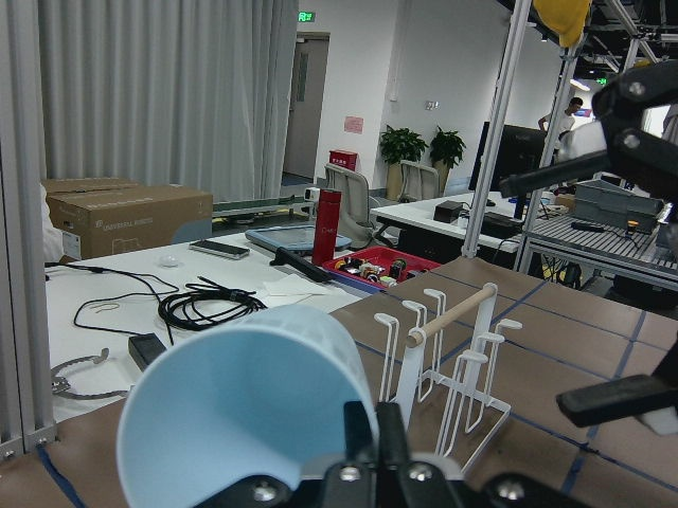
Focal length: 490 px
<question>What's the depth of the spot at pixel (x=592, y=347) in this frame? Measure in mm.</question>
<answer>around 952 mm</answer>
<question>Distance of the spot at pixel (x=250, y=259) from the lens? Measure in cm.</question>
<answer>around 140.3 cm</answer>
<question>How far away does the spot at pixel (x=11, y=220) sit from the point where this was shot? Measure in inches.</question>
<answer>around 17.0 in</answer>
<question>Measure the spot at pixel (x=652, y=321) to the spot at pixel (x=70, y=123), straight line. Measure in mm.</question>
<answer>around 3465 mm</answer>
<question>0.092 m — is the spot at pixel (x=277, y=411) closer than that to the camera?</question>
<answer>no</answer>
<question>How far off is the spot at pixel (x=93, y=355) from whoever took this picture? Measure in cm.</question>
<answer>around 83.2 cm</answer>
